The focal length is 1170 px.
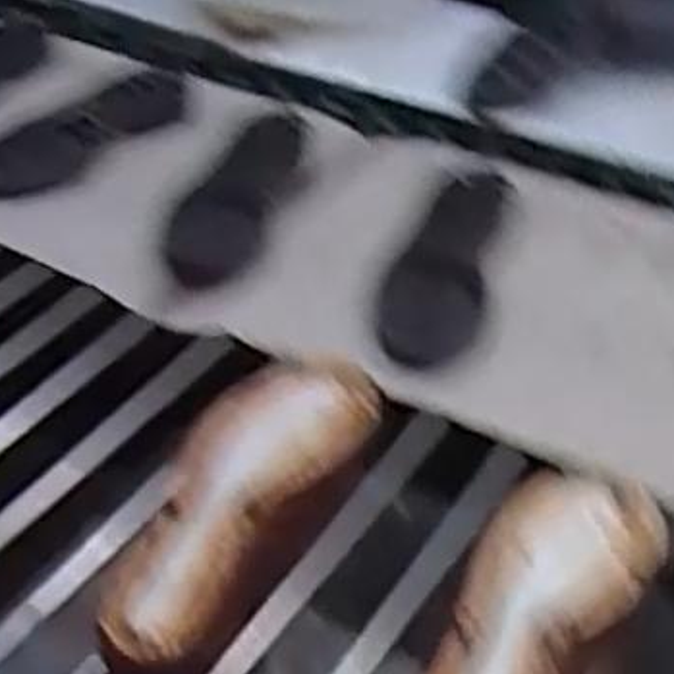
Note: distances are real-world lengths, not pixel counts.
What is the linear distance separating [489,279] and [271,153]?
0.246 meters

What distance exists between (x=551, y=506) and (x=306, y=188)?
49.7 centimetres

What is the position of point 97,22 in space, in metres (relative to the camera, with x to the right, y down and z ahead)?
(-0.260, -0.340, 1.282)

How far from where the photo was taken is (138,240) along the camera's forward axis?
100.2 cm

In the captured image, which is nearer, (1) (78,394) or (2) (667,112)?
(1) (78,394)

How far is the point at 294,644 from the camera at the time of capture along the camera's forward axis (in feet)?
2.834

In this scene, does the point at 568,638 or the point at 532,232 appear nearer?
the point at 568,638

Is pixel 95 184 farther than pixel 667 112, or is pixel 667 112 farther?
pixel 667 112

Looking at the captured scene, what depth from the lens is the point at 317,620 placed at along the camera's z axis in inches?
35.24

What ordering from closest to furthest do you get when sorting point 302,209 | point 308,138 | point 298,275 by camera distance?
point 298,275, point 302,209, point 308,138

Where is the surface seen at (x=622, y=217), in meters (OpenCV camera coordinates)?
(0.247, -0.102, 1.071)

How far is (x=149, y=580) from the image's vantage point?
62.0 cm

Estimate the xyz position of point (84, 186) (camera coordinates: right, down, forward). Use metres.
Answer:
(-0.223, -0.133, 1.029)

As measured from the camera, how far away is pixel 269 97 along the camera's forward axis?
3.857 ft

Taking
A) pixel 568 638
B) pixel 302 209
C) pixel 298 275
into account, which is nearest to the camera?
pixel 568 638

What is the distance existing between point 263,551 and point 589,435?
0.320 meters

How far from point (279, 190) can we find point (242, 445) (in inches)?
17.26

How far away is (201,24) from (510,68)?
0.330m

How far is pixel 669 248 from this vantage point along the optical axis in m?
1.023

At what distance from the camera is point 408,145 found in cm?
113.3

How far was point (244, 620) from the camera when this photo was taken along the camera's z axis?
64.6 cm

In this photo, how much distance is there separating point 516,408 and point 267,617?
303 mm

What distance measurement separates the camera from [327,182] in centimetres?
105.1
